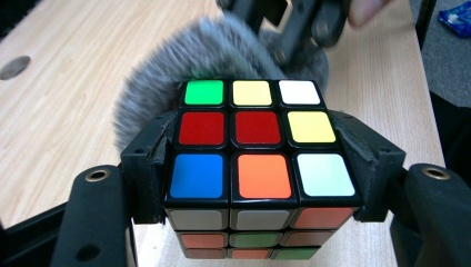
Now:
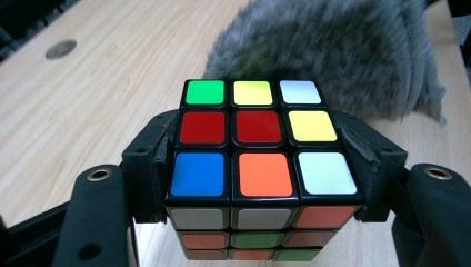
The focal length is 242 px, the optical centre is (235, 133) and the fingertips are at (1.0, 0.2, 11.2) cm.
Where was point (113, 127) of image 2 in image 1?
[70, 150]
